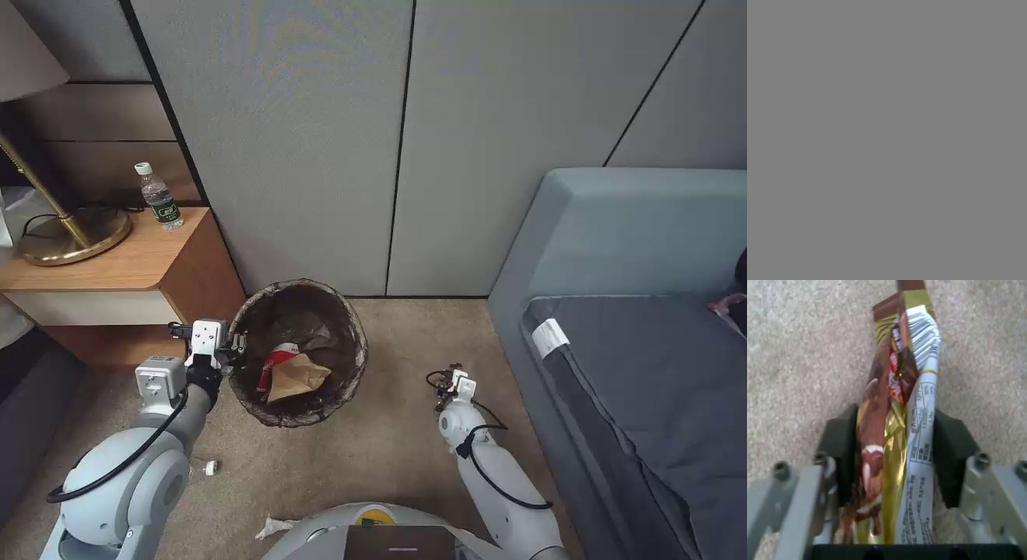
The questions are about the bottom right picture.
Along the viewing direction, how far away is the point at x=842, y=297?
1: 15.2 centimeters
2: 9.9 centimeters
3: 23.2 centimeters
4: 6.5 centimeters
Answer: 1
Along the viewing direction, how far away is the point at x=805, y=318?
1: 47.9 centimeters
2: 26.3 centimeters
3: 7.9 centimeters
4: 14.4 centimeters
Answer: 4
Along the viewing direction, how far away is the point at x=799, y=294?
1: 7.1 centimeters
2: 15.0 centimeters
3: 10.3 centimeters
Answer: 2
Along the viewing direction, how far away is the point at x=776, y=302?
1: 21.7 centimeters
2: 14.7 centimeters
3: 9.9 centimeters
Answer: 2
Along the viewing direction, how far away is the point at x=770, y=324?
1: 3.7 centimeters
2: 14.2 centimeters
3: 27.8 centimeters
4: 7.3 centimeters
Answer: 2
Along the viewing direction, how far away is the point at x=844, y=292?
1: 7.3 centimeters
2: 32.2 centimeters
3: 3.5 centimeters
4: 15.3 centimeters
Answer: 4
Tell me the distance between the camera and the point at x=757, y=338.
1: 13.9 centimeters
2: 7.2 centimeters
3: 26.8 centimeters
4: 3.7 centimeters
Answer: 1
